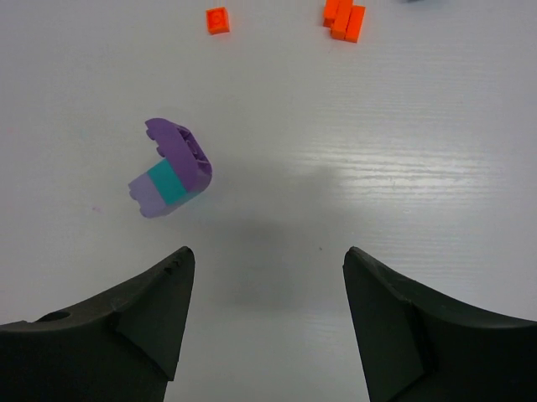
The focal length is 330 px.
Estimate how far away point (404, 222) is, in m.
0.256
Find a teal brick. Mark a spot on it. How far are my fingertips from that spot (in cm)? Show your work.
Where the fingertips would meet: pixel (268, 255), depth: about 14.9 cm
Teal brick: pixel (169, 184), depth: about 24.9 cm
Forward = object depth - fingertip depth = 24.9 - 14.9 = 10.0 cm
Right of the fingertips: about -7.6 cm
Down from the fingertips: about -3.7 cm
Distance = sqrt(forward^2 + right^2 + down^2) = sqrt(10.0^2 + (-7.6)^2 + (-3.7)^2) = 13.1 cm
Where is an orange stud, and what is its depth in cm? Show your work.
Position in the image: (216, 16)
Edges: (206, 22), (227, 19)
Size in the image = sqrt((227 - 206)^2 + (22 - 19)^2) = 21 px
Actual size: about 1.7 cm
Distance = focal length * actual size / size in the image = 330 * 1.7 / 21 = 26.7 cm
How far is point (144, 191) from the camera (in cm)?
25.2
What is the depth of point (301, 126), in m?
0.262
